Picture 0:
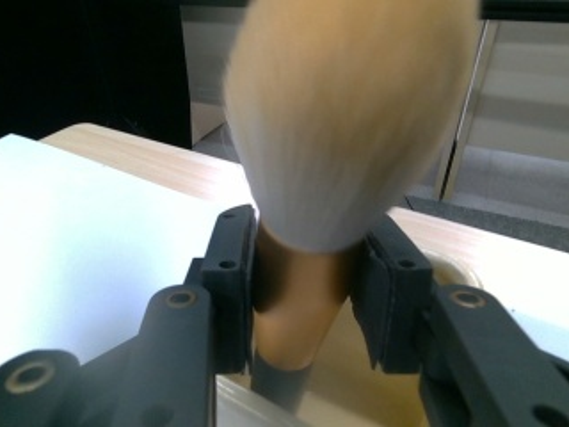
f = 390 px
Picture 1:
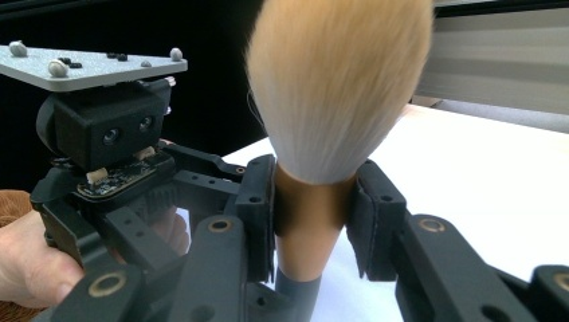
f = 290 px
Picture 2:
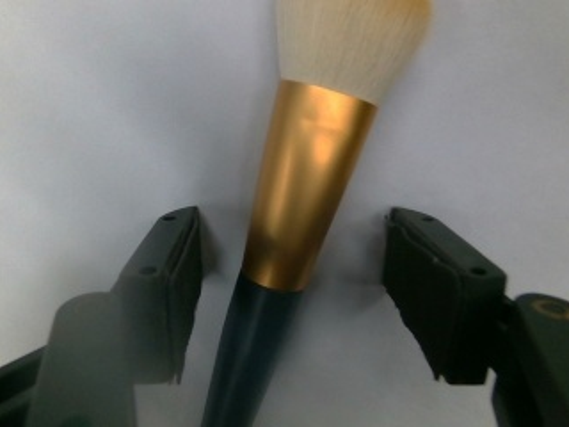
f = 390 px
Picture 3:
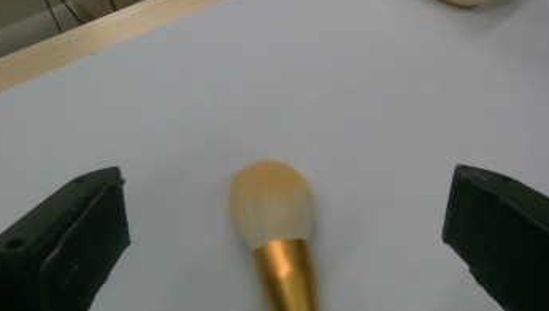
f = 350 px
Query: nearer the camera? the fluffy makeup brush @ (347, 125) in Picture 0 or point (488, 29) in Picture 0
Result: the fluffy makeup brush @ (347, 125) in Picture 0
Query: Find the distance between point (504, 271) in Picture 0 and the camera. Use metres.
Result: 0.31 m
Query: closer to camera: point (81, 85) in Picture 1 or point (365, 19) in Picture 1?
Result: point (365, 19) in Picture 1
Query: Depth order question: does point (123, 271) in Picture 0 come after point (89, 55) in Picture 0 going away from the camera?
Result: no
